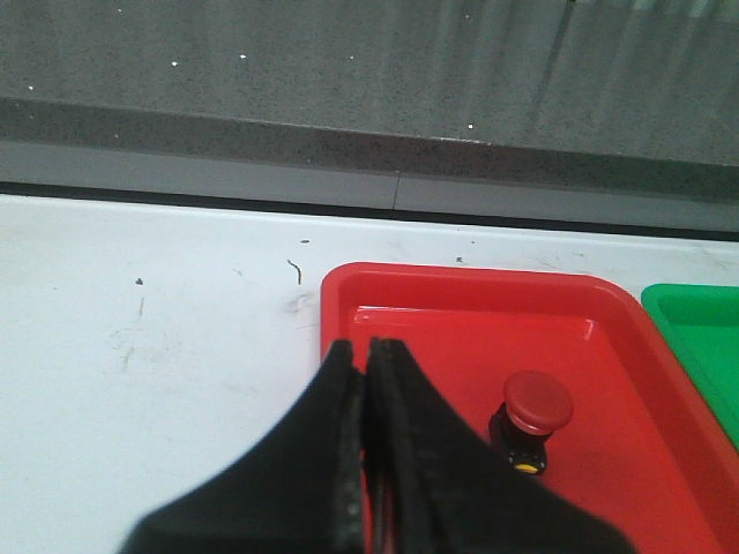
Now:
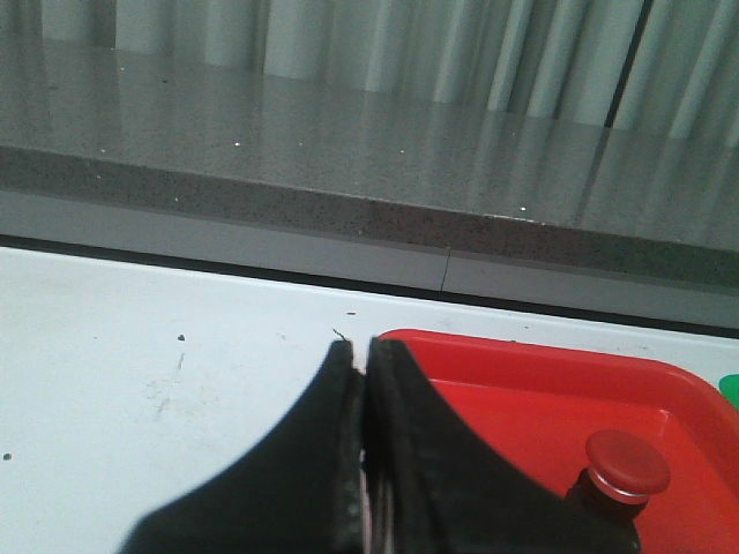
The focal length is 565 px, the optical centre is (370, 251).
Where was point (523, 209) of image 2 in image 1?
[471, 127]
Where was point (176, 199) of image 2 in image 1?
[115, 135]
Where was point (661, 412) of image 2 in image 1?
[587, 322]
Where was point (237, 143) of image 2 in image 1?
[174, 62]
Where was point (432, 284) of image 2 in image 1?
[381, 204]
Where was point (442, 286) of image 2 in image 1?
[392, 205]
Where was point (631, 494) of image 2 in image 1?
[539, 429]
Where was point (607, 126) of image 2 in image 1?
[571, 1]
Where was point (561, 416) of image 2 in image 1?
[498, 333]
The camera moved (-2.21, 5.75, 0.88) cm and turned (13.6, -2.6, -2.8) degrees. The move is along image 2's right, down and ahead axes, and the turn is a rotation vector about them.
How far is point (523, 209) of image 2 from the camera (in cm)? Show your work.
Same point in image 1: (471, 127)
Lens distortion: small
With the camera's turn undone = (471, 127) rotated by (-13.6, 2.6, 2.8) degrees = (498, 268)
Parallax in y = 268 - 209 = 59 px
Pixels from centre = 268 - 251 = 17 px
Depth = (focal length × move down - pixels from centre × move ahead) / parallax = (565 × 5.75 - 17 × 0.88) / 59 = (3248.75 - 14.96) / 59 = 3233.79 / 59 = 54.8 cm
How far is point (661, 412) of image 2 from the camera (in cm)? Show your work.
Same point in image 1: (587, 322)
Lens distortion: small
With the camera's turn undone = (587, 322) rotated by (-13.6, 2.6, 2.8) degrees = (625, 481)
Parallax in y = 481 - 412 = 69 px
Pixels from centre = 481 - 251 = 230 px
Depth = (focal length × move down - pixels from centre × move ahead) / parallax = (565 × 5.75 - 230 × 0.88) / 69 = (3248.75 - 202.4) / 69 = 3046.35 / 69 = 44.1 cm
